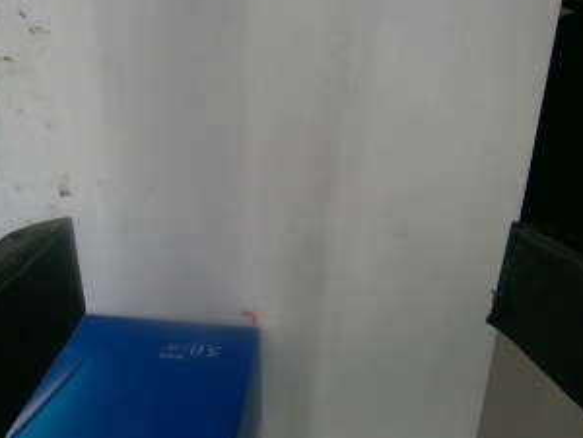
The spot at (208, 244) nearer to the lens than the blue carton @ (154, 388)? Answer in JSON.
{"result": false}
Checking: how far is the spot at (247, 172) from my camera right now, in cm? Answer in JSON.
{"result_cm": 23.3}
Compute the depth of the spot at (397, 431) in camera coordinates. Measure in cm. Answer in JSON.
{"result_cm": 28.6}
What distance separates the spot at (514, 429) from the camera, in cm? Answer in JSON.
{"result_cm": 113.6}
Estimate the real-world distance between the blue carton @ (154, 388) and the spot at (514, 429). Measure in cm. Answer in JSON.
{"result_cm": 120.8}
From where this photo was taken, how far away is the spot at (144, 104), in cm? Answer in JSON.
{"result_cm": 22.3}
